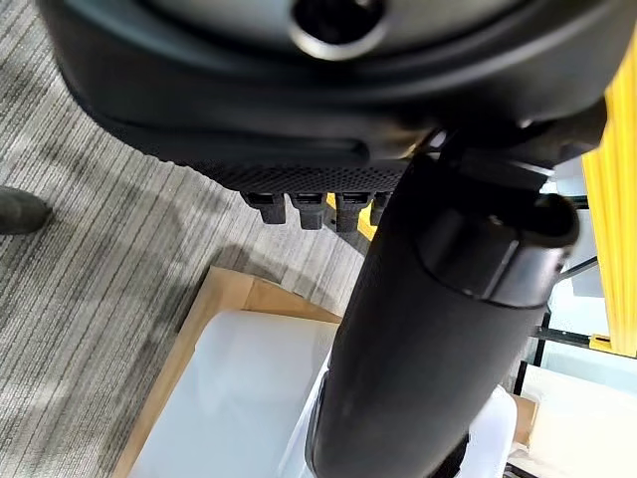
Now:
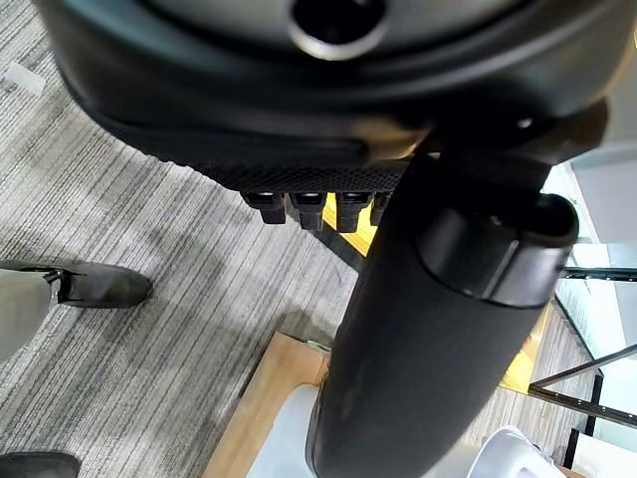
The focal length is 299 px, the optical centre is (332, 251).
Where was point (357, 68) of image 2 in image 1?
on the gripper
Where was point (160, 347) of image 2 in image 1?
[72, 279]
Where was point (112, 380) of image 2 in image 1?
[19, 315]
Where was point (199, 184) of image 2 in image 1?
hidden
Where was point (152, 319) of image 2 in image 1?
[58, 248]
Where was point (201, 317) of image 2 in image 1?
[118, 247]
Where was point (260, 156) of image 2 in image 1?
on the gripper
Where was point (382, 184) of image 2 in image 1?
on the gripper
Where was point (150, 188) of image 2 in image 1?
[36, 96]
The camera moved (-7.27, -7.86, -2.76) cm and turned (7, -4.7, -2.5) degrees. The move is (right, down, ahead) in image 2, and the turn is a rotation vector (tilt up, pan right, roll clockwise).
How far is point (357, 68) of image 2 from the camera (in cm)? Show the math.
Match in image 1: it moves with the camera, so can't triangulate
Depth ≈ 4.6 cm
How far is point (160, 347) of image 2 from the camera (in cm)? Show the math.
Match in image 1: (72, 279)
Lens distortion: small
With the camera's turn undone = (72, 279) rotated by (-7, 4.7, 2.5) degrees = (107, 303)
Parallax in x = 107 - 160 = -53 px
Pixels from centre = 107 - 332 = -225 px
Depth = (focal length · move right - pixels from centre · move ahead) / parallax = (299 · (-7.27) - (-225) · (-2.76)) / (-53) = (-2173.73 - 621) / (-53) = -2794.73 / (-53) = 52.7 cm
